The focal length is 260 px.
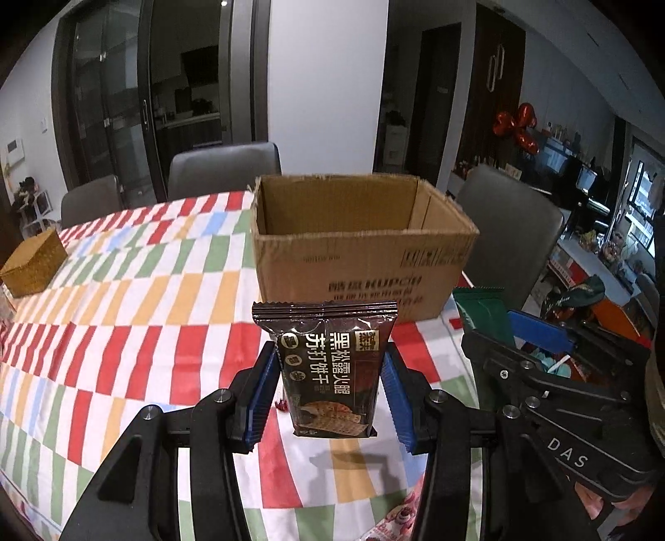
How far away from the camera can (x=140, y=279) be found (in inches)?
14.57

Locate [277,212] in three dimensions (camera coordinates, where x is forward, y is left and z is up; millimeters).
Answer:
(338, 72, 98)

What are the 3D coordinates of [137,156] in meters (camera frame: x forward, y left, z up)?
(1.147, 1.237, 0.817)

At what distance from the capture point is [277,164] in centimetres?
71.9

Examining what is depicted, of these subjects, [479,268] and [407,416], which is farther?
[479,268]

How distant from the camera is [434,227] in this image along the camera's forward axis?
0.33m

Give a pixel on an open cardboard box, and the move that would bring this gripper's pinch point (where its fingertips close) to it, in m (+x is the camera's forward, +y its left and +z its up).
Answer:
(361, 250), offset (0.095, -0.029, 0.064)

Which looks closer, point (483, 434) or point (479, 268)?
point (483, 434)

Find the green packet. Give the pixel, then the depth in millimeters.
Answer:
[481,312], 143 millimeters

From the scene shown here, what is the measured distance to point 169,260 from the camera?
1.350ft

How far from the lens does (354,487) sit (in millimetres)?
183

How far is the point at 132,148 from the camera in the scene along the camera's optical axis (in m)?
1.10

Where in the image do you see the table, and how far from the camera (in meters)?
[124, 333], 0.285 meters

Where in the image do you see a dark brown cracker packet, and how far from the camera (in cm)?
[330, 366], 11.1 cm

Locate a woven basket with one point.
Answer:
(33, 266)

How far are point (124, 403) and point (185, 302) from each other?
0.583 ft

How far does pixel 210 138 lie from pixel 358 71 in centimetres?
249.6

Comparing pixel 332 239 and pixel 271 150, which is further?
pixel 271 150

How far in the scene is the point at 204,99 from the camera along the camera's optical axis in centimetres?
250.3

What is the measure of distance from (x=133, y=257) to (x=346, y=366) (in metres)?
0.52

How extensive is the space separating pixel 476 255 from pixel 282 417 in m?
0.74

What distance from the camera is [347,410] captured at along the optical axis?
0.13 meters
